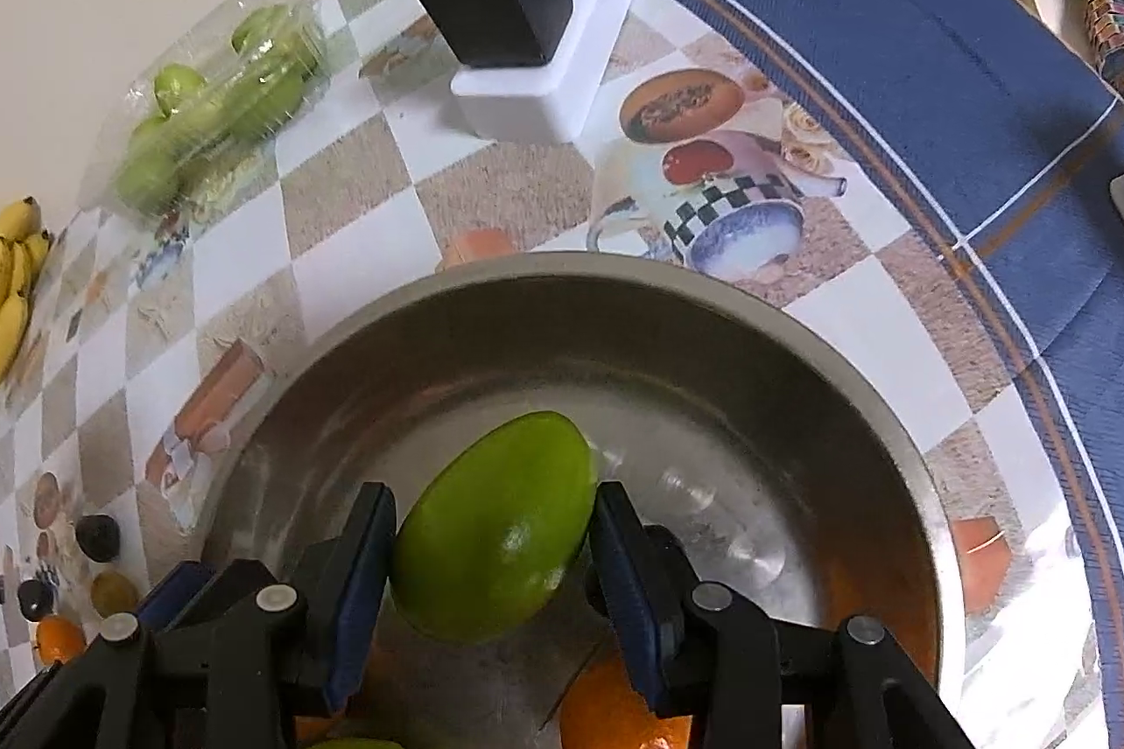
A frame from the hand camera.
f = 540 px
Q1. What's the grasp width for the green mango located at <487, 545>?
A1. Around 3.4 centimeters.

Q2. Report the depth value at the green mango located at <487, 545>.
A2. Around 10.0 centimeters.

